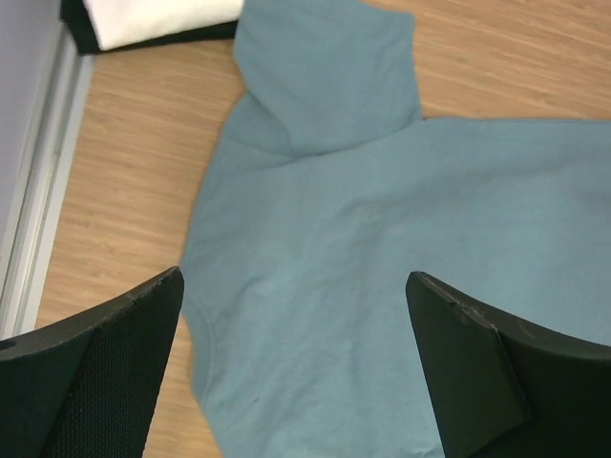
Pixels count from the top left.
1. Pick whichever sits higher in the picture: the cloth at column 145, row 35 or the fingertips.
the cloth at column 145, row 35
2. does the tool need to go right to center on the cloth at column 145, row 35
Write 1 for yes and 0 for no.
0
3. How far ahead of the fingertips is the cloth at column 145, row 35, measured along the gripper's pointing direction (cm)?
29.1
